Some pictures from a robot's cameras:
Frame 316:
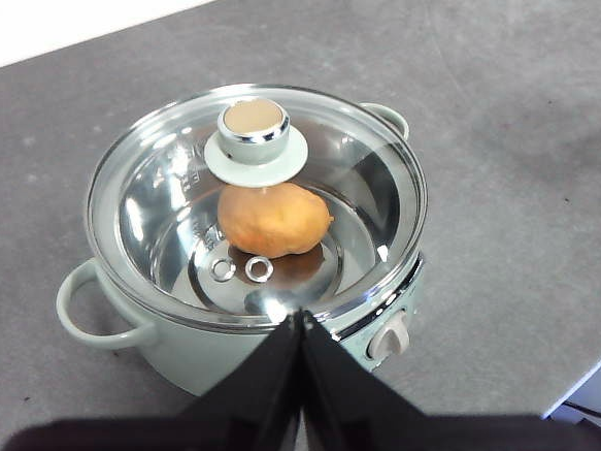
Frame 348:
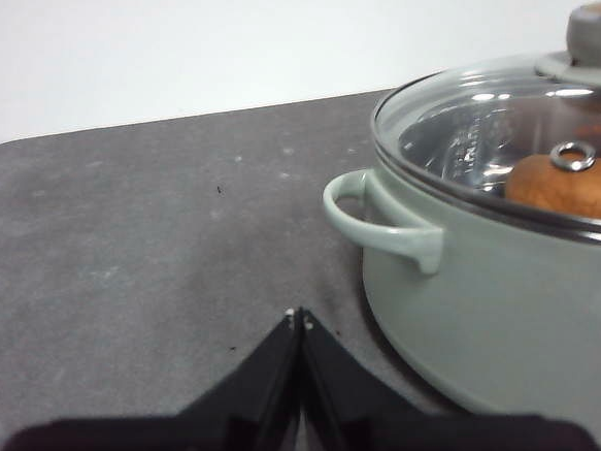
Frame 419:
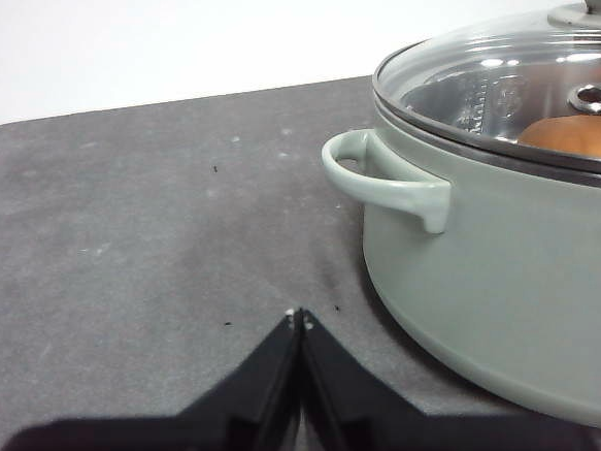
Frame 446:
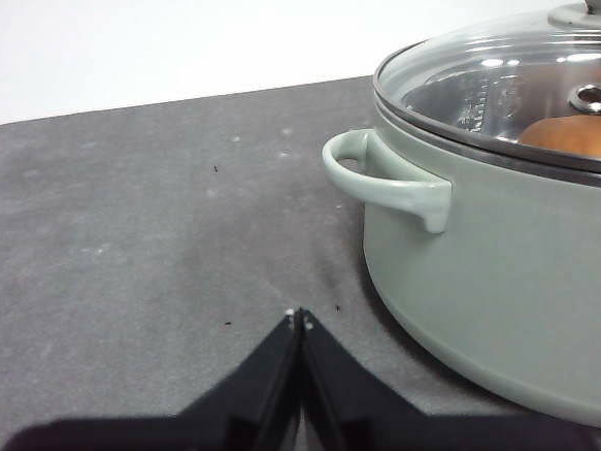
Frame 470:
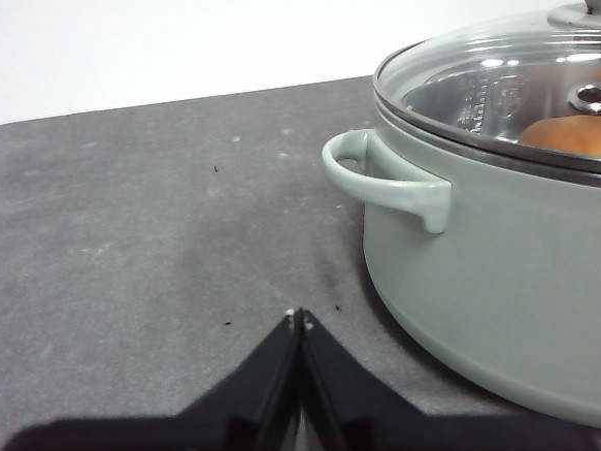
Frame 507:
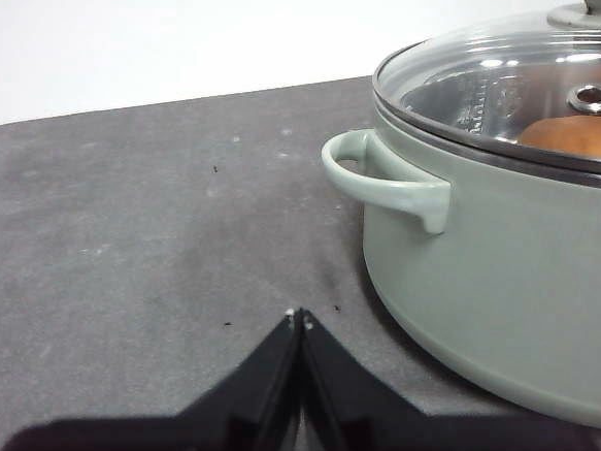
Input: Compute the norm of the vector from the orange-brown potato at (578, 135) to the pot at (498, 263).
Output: roughly 135 millimetres
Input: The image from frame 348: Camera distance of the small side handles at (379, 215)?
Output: roughly 247 millimetres
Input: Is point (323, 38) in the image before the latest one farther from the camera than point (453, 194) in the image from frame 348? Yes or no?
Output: yes
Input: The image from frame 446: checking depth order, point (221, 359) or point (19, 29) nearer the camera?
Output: point (221, 359)
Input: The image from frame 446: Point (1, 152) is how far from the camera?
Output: roughly 605 millimetres
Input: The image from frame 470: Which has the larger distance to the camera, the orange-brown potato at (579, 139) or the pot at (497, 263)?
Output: the orange-brown potato
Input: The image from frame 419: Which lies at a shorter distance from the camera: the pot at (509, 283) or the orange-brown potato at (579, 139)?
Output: the pot
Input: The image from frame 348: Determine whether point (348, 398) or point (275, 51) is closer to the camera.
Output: point (348, 398)
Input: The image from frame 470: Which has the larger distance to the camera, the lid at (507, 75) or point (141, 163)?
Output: point (141, 163)
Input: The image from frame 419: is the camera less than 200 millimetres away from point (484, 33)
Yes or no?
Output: no
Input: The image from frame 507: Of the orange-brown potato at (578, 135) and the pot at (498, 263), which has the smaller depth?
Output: the pot
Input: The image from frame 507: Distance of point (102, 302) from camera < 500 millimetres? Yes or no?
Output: yes
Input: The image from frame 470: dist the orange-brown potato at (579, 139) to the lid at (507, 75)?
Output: roughly 81 millimetres
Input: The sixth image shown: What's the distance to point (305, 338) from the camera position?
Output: roughly 110 millimetres
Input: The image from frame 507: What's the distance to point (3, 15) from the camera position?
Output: roughly 637 millimetres
